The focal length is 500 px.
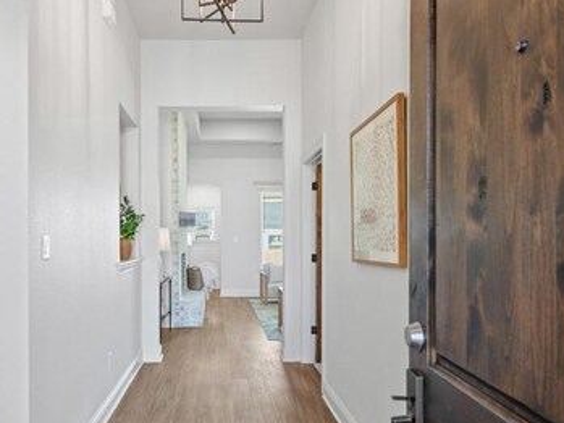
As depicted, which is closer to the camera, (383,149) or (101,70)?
(383,149)

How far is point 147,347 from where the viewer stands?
471cm

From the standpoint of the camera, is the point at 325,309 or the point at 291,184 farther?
the point at 291,184

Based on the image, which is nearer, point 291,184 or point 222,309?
point 291,184

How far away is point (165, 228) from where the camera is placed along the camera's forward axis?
6.01 metres

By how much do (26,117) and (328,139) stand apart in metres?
2.37

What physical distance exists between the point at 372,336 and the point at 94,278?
1.68m

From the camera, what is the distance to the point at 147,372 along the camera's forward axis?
4347mm

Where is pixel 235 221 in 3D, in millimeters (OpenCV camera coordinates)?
(-1054, 253, 10896)

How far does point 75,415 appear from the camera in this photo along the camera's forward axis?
247cm

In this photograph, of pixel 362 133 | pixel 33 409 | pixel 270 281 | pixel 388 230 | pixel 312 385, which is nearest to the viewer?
pixel 33 409

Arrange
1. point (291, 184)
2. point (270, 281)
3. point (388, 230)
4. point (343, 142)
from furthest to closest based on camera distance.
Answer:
point (270, 281) > point (291, 184) > point (343, 142) > point (388, 230)

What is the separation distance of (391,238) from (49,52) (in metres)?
1.77

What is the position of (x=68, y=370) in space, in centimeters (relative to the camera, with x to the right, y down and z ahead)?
(-109, 81, 239)

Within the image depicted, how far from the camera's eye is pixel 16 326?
183 cm

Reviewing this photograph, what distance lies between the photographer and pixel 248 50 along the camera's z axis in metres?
5.05

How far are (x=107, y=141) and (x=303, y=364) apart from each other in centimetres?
277

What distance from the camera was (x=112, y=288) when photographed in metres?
3.48

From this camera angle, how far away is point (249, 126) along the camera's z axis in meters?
9.80

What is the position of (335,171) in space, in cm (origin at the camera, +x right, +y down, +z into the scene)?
(36, -27, 369)

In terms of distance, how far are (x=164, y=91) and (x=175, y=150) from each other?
216cm

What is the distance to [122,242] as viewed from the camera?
3997mm

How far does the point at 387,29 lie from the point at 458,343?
1.99 metres
